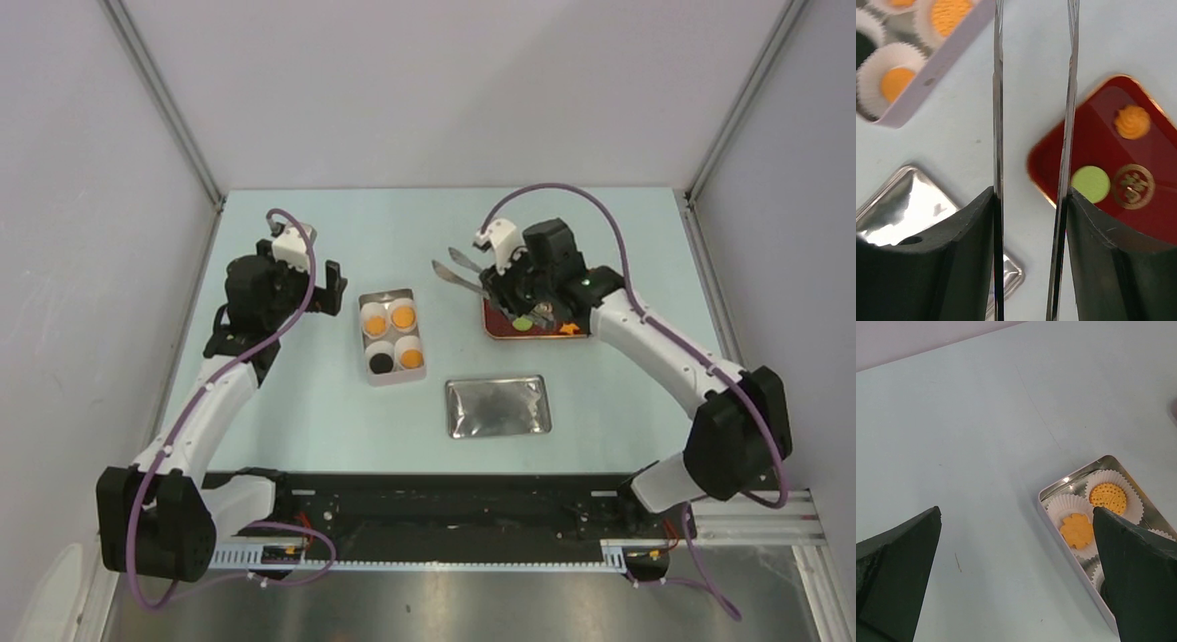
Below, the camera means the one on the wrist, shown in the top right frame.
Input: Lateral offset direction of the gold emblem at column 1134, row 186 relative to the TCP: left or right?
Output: right
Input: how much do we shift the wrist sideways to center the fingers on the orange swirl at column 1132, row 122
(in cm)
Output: right by 11.7 cm
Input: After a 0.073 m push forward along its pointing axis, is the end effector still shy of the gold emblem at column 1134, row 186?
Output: yes
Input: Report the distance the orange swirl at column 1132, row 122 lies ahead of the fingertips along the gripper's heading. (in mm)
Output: around 146 mm
